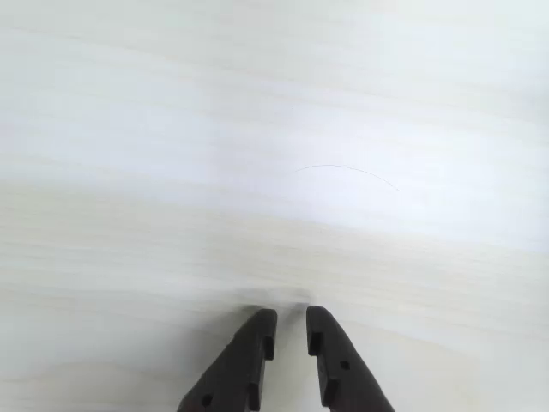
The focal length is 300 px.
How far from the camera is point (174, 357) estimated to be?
122 mm

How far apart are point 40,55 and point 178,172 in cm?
7.4

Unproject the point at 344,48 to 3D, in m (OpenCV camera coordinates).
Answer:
(0.040, -0.075, 0.126)

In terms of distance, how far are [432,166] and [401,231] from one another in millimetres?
31

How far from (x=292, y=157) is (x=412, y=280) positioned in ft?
0.242

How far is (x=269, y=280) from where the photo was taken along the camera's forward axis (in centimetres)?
12.5

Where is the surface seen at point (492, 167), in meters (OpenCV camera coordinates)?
(0.105, -0.025, 0.129)

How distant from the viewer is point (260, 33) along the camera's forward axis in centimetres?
12.5

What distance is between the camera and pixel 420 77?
5.02 inches

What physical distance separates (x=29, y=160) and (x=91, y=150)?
2.5 centimetres

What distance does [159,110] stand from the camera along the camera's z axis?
4.87 inches

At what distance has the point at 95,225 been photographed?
0.396 ft

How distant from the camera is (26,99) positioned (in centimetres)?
12.2

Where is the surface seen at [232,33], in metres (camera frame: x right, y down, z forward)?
(-0.007, -0.080, 0.124)

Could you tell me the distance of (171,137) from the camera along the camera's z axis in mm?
124

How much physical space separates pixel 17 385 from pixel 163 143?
11.5 centimetres

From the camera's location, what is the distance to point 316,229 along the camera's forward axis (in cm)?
12.7

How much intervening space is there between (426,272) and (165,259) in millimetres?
111
